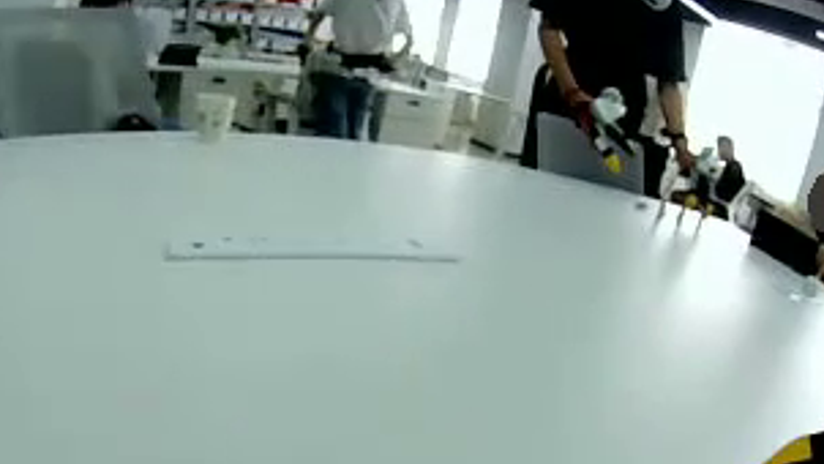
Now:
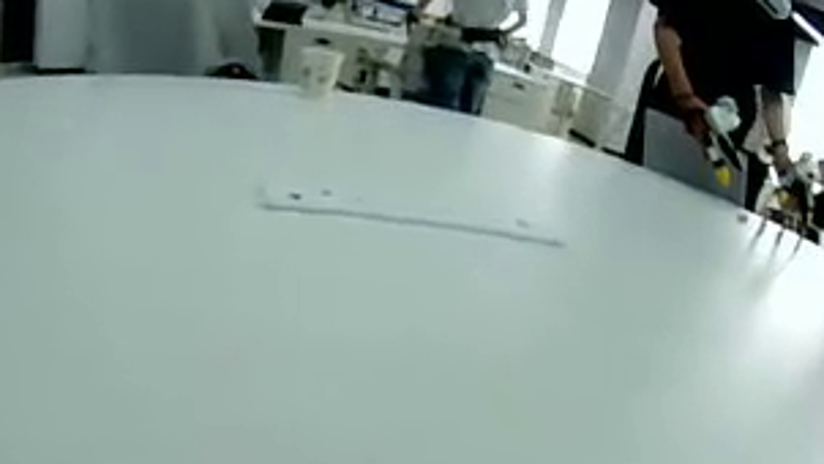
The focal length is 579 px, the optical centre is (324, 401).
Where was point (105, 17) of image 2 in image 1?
[5, 79]
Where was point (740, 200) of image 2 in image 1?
[638, 187]
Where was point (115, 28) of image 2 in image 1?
[16, 89]
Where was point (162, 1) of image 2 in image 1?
[59, 58]
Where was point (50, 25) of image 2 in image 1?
out of view
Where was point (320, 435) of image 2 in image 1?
[237, 463]
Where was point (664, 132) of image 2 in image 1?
[555, 132]
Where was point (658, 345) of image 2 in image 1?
[554, 340]
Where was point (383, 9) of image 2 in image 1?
[277, 39]
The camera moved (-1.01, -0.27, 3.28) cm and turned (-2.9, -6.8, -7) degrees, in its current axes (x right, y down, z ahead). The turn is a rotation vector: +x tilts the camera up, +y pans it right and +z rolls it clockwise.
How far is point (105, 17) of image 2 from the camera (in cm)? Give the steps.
In image 1: (5, 79)
Lens distortion: too large to triangulate
Depth by eye ≈ 85.7 cm
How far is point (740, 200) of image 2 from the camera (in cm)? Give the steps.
In image 1: (638, 187)
Lens distortion: too large to triangulate
Depth by eye ≈ 120.4 cm
